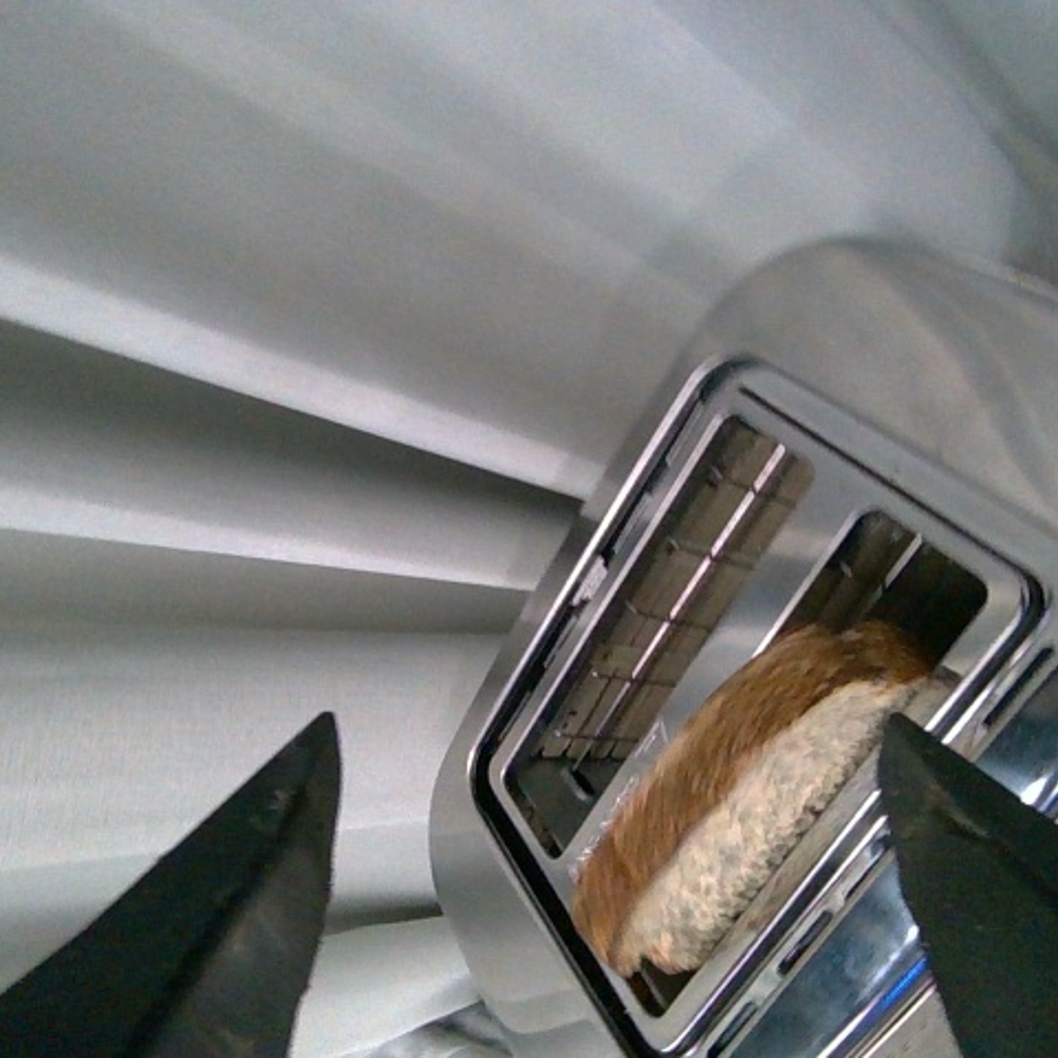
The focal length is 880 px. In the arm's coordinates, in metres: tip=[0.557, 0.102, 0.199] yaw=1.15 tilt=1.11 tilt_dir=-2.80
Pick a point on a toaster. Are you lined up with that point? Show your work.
Toaster: at (904, 439)
Going straight down, the gripper lands at: (1051, 727)
Offset right in the image: about -0.028 m
Offset up in the image: about 0.064 m
Image right, in the arm's axes = (cos(yaw), sin(yaw)) = (cos(1.15), sin(1.15)) = (0.408, 0.913)
Image up, in the arm's axes = (-sin(yaw), cos(yaw)) = (-0.913, 0.408)
Move = offset right * image right + offset up * image up = -0.028 * (0.408, 0.913) + 0.064 * (-0.913, 0.408) = (-0.070, 0.001) m
Target = tip + move = (0.557, 0.102) + (-0.070, 0.001) = (0.487, 0.103) m
Length of the move = sqrt((-0.070)^2 + 0.001^2) = 0.070 m
Lined up (within 0.02 m)? 0.070 >= 0.02, so no
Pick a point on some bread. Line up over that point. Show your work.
Bread: at (743, 781)
Going straight down, the gripper lands at: (1051, 727)
Offset right in the image: about -0.066 m
Offset up in the image: about -0.015 m
Image right, in the arm's axes = (cos(yaw), sin(yaw)) = (cos(1.15), sin(1.15)) = (0.408, 0.913)
Image up, in the arm's axes = (-sin(yaw), cos(yaw)) = (-0.913, 0.408)
Move = offset right * image right + offset up * image up = -0.066 * (0.408, 0.913) + (-0.015) * (-0.913, 0.408) = (-0.013, -0.066) m
Target = tip + move = (0.557, 0.102) + (-0.013, -0.066) = (0.544, 0.036) m
Length of the move = sqrt((-0.013)^2 + (-0.066)^2) = 0.067 m
Lined up before moving (within 0.02 m)? 0.067 >= 0.02, so no
